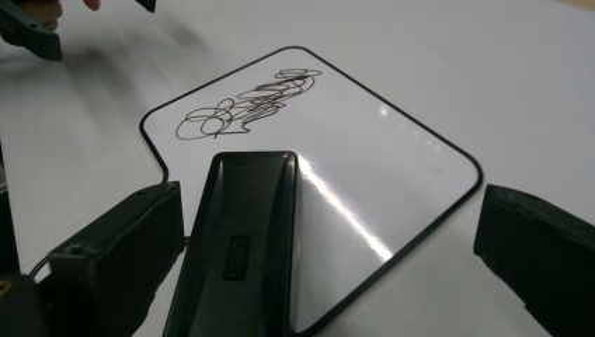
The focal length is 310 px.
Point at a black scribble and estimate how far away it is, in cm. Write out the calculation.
Location: (242, 106)
Edge pixels: (183, 138), (317, 77)
Size in pixels = sqrt((317 - 183)**2 + (138 - 77)**2) = 147 px
True size ~ 11.9 cm
Depth = focal length * true size / size in pixels = 310 * 11.9 / 147 = 25.1 cm
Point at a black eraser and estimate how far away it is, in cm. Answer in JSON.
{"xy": [242, 239], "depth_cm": 13.9}
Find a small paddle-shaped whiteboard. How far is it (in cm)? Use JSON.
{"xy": [372, 141], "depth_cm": 20.8}
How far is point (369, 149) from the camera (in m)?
0.204
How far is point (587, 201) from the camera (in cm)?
16.9
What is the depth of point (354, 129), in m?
0.216
